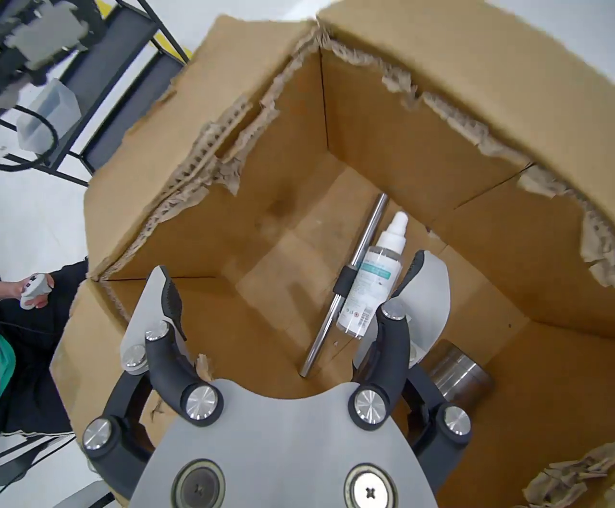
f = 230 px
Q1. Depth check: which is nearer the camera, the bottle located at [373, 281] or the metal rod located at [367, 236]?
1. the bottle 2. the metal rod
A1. 1. the bottle

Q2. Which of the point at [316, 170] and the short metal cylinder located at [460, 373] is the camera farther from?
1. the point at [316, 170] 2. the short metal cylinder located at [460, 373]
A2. 1. the point at [316, 170]

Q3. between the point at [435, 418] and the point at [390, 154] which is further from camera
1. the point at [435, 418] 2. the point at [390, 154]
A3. 2. the point at [390, 154]

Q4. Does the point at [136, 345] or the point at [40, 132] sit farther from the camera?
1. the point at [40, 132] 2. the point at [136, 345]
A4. 1. the point at [40, 132]

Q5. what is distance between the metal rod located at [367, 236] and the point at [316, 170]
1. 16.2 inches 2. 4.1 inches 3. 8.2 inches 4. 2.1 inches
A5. 2. 4.1 inches

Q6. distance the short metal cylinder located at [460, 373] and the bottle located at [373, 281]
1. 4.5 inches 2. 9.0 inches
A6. 1. 4.5 inches

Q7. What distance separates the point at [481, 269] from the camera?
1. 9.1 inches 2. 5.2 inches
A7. 1. 9.1 inches

